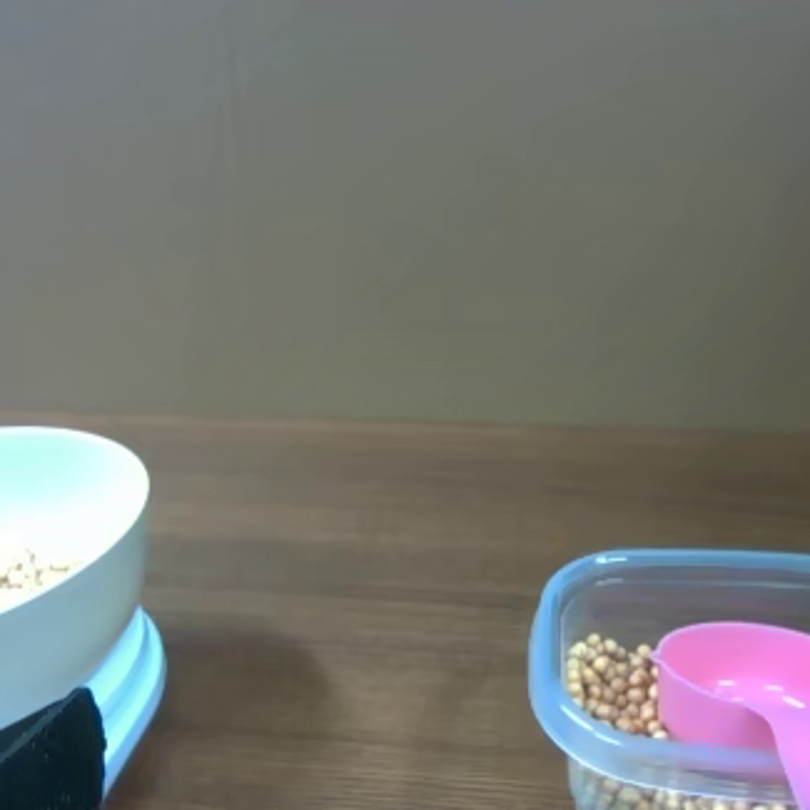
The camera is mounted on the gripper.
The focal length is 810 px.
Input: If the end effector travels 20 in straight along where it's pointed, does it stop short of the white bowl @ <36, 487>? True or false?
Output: false
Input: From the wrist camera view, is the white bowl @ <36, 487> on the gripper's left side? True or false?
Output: true
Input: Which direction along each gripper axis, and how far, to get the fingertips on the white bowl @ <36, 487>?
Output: left 8.6 in, then down 4.1 in, then forward 10.4 in
